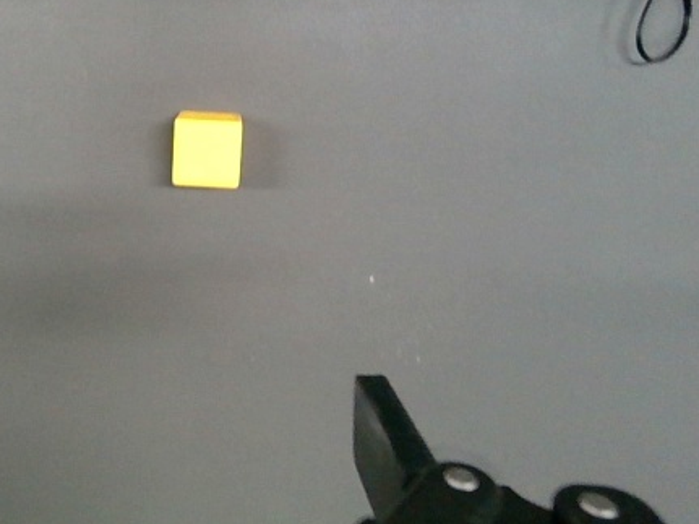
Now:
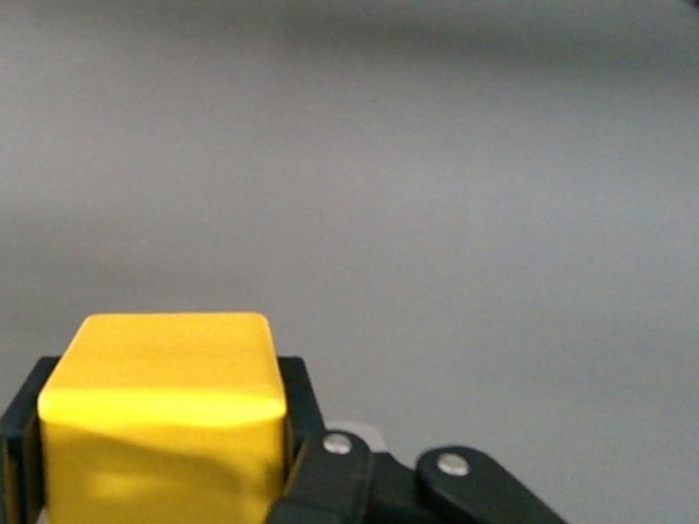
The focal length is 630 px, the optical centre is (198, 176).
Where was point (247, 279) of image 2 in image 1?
[134, 131]
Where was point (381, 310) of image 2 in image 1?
[269, 149]
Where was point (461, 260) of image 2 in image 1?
[341, 91]
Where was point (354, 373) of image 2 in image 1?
[249, 214]
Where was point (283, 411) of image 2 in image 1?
moved
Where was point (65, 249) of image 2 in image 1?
out of view
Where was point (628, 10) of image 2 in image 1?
out of view
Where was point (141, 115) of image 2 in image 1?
out of view
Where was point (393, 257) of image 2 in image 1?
[274, 94]
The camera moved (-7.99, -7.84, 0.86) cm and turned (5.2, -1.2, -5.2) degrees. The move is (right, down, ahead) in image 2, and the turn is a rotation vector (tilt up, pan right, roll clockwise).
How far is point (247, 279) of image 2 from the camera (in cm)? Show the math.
In image 1: (134, 131)
Lens distortion: small
Without the rotation = (134, 131) rotated by (-5.2, 1.2, 5.2) degrees = (149, 183)
Shift in x = 149 - 247 = -98 px
Pixels from centre = 149 - 198 = -49 px
Depth = (focal length * move right - pixels from centre * move ahead) / shift = (630 * (-7.99) - (-49) * 0.86) / (-98) = (-5033.7 - (-42.14)) / (-98) = -4991.56 / (-98) = 50.9 cm
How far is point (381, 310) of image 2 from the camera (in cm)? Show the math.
In image 1: (269, 149)
Lens distortion: small
Without the rotation = (269, 149) rotated by (-5.2, 1.2, 5.2) degrees = (282, 213)
Shift in x = 282 - 381 = -99 px
Pixels from centre = 282 - 198 = 84 px
Depth = (focal length * move right - pixels from centre * move ahead) / shift = (630 * (-7.99) - 84 * 0.86) / (-99) = (-5033.7 - 72.24) / (-99) = -5105.94 / (-99) = 51.6 cm
